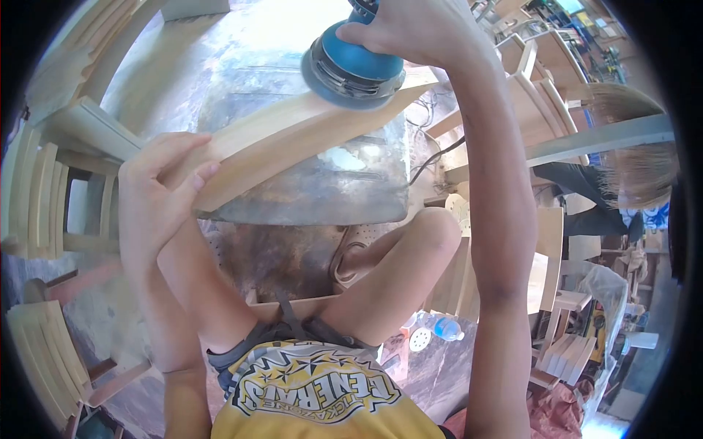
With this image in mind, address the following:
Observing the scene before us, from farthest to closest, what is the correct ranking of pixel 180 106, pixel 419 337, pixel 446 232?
pixel 419 337, pixel 180 106, pixel 446 232

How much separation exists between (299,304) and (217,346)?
0.243m

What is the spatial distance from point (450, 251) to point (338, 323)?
269 mm

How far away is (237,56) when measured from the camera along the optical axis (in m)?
0.362

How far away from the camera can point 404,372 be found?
2.766 ft

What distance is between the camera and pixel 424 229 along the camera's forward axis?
366 millimetres

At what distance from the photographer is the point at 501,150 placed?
4.83 inches

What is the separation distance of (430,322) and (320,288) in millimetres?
484

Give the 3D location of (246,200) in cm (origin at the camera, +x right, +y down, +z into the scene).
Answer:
(-17.4, -5.5, 38.0)

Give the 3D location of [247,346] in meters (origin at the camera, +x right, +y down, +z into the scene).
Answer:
(-0.190, 0.231, 0.379)

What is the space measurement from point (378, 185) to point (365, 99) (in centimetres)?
24.1

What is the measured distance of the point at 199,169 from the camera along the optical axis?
0.170 meters

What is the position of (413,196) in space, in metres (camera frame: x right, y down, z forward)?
(0.288, -0.141, 0.882)

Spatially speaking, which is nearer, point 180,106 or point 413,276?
point 413,276

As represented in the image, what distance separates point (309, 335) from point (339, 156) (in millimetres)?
375

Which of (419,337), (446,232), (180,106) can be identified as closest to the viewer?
(446,232)

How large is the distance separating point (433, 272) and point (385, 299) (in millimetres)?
98

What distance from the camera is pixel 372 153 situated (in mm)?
450

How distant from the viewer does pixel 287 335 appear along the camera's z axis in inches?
16.48

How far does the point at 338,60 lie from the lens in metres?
0.173

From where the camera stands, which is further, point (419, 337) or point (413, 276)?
point (419, 337)

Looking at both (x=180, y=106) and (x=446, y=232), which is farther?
(x=180, y=106)

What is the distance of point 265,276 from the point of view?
717 mm
